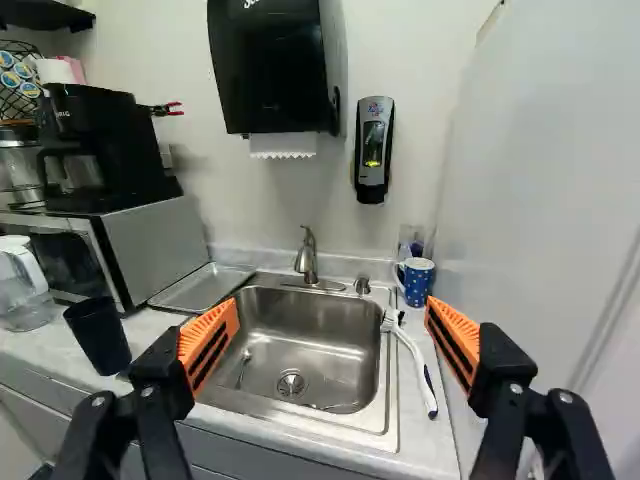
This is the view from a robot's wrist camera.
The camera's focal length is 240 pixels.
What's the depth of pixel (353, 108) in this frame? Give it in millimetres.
742 mm.

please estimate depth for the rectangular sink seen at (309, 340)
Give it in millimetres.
899 mm.

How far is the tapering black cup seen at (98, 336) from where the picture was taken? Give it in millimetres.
516 mm.

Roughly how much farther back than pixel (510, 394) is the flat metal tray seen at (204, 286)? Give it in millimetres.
805 mm.

